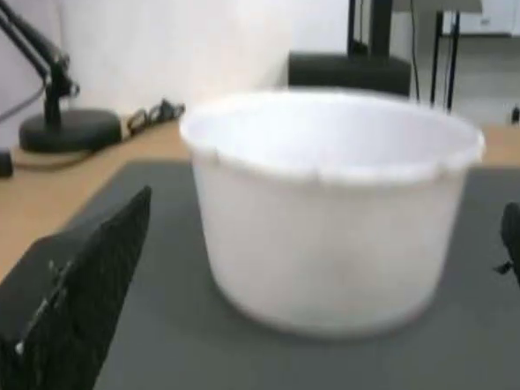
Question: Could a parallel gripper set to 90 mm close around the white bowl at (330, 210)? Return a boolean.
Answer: False

